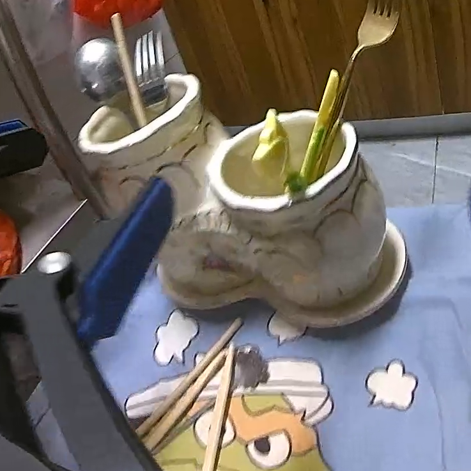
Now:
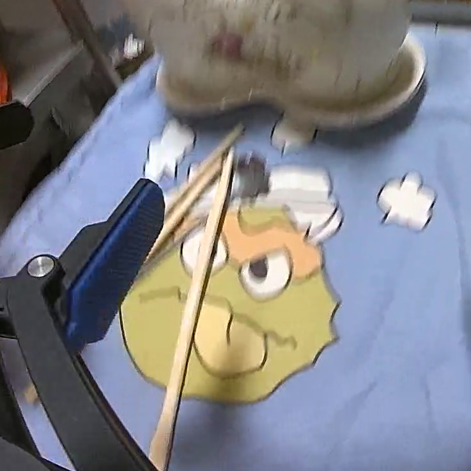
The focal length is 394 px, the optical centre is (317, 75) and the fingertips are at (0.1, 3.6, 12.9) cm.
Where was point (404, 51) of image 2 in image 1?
[386, 242]
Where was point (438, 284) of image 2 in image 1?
[421, 456]
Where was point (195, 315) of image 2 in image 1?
out of view
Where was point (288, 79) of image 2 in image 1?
[276, 291]
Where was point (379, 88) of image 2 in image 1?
[363, 286]
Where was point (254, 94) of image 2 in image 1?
[248, 297]
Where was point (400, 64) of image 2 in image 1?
[382, 260]
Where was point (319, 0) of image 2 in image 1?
[294, 239]
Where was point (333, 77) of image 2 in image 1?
[315, 293]
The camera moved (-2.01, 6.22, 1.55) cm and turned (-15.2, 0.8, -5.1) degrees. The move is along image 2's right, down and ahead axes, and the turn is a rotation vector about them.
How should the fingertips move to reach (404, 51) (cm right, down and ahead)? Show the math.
Match in image 1: (386, 242)
Lens distortion: too large to triangulate
Estimated depth ≈ 24.5 cm
Right of the camera = (x − centre x) × depth ÷ focal length = (404 − 317) × 24.5 ÷ 394 = 5.4 cm
Down from the camera = (y − centre y) × depth ÷ focal length = (51 − 75) × 24.5 ÷ 394 = -1.5 cm
From the fingertips = (right, down, depth) − fingertips = (5.4, -1.5, 24.5) − (0.1, 3.6, 12.9) = (5.3, -5.1, 11.6) cm
Between the fingers? no
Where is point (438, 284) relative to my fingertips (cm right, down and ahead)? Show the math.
Match in image 1: (421, 456)
Lens distortion: too large to triangulate
Estimated depth ≈ 15.4 cm
Right of the camera ≈ 5.4 cm
Down from the camera ≈ 9.5 cm
From the fingertips = (right, down, depth) − fingertips = (5.4, 9.5, 15.4) − (0.1, 3.6, 12.9) = (5.3, 5.9, 2.5) cm
Between the fingers? no
